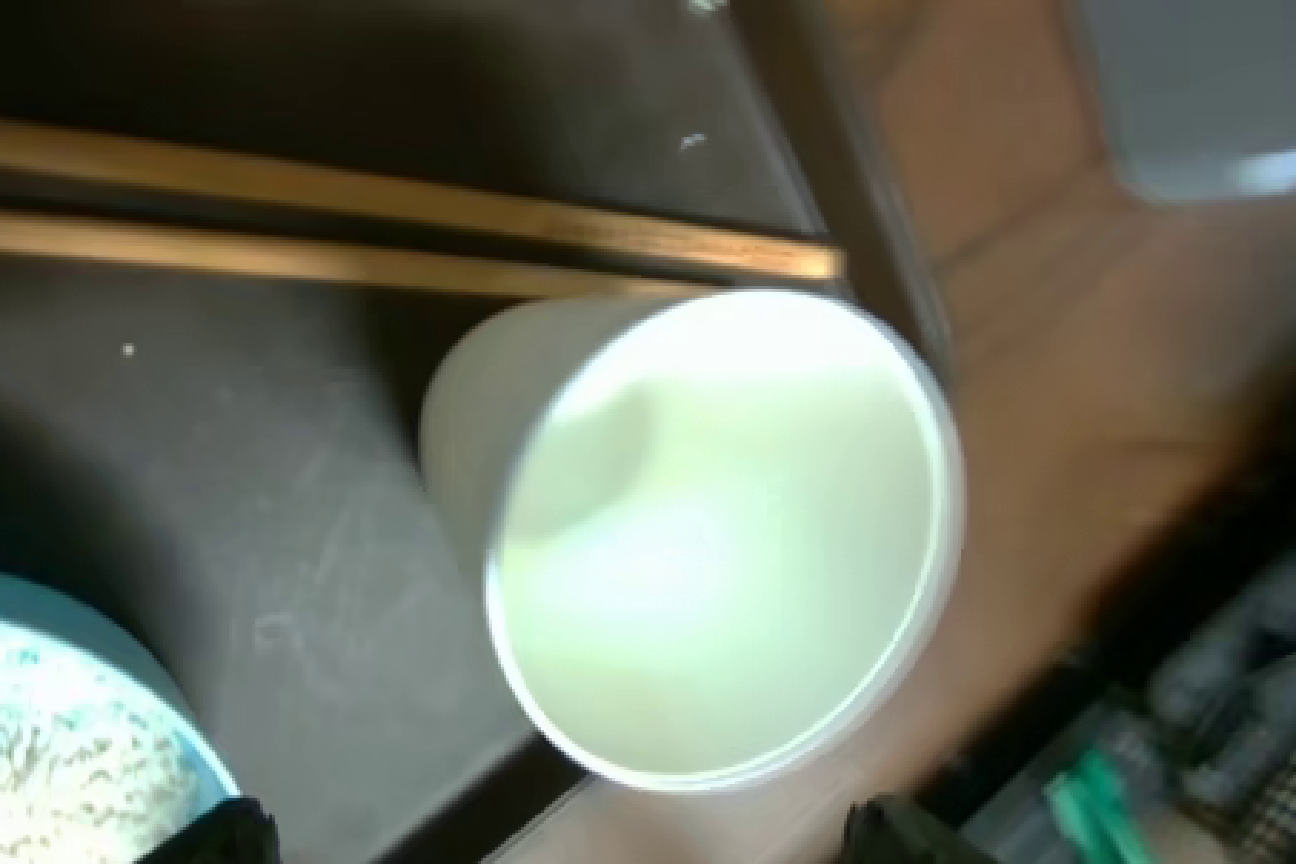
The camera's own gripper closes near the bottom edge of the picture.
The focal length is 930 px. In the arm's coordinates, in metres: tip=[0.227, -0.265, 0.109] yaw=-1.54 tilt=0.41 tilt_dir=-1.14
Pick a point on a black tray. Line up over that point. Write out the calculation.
Black tray: pixel (127, 430)
Going straight down, the gripper lands at: (349, 520)
Offset right in the image ≈ -0.041 m
Offset up in the image ≈ 0.022 m
Image right, in the arm's axes = (cos(yaw), sin(yaw)) = (cos(-1.54), sin(-1.54)) = (0.031, -1.000)
Image up, in the arm's axes = (-sin(yaw), cos(yaw)) = (1.000, 0.031)
Move = offset right · image right + offset up · image up = -0.041 · (0.031, -1.000) + 0.022 · (1.000, 0.031) = (0.021, 0.042) m
Goal = tip + move = (0.227, -0.265) + (0.021, 0.042) = (0.248, -0.223) m
Distance to move = √(0.021² + 0.042²) = 0.047 m
Lined up before moving (within 0.02 m)? 0.047 ≥ 0.02, so no
